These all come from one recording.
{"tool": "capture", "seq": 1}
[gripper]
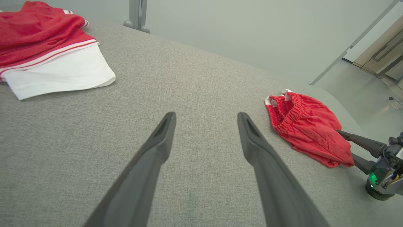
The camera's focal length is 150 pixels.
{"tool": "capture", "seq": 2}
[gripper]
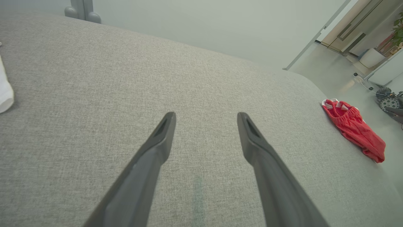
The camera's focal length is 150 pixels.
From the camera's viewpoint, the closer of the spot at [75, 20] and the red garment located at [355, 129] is the spot at [75, 20].
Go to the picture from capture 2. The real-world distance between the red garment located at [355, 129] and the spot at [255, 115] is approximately 27 centimeters.
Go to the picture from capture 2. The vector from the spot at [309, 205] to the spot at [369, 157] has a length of 47 centimeters.
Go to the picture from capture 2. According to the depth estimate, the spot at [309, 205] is 5 centimeters from the camera.
